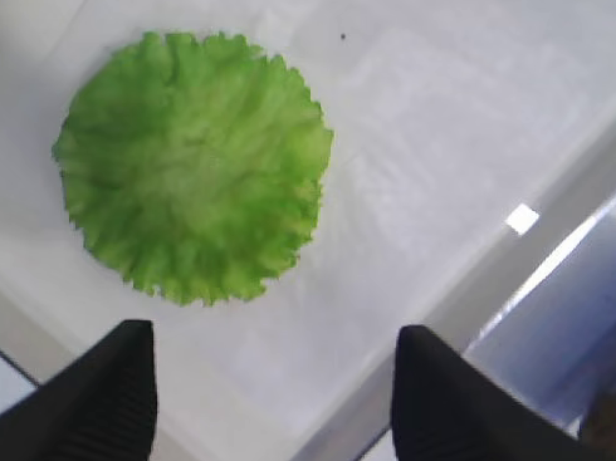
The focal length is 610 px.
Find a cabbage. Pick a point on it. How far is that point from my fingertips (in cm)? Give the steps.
Where the fingertips would meet: at (281, 354), depth: about 12.2 cm
Cabbage: at (192, 147), depth: about 26.3 cm
Forward = object depth - fingertip depth = 26.3 - 12.2 = 14.1 cm
Right of the fingertips: about -3.9 cm
Down from the fingertips: about -6.0 cm
Total distance = sqrt(forward^2 + right^2 + down^2) = sqrt(14.1^2 + (-3.9)^2 + (-6.0)^2) = 15.8 cm
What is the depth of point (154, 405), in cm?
12.0
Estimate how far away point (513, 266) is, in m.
0.274
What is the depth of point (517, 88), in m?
0.264
